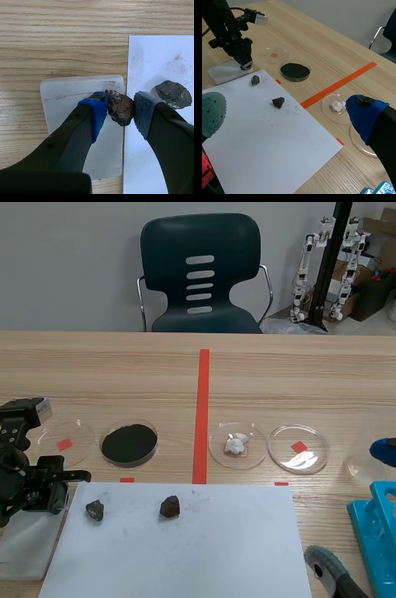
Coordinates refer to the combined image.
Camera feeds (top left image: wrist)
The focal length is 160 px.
distance from the brownish mineral at [119, 107] to the streak plate at [69, 101] is roughly 4 cm
Straight-line distance, the stones at [174, 94] to the surface at [2, 100]: 14 cm.
The brownish mineral at [119, 107] sits 13 cm from the camera.
The surface at [14, 110] and the surface at [7, 153] sit about 5 cm from each other.
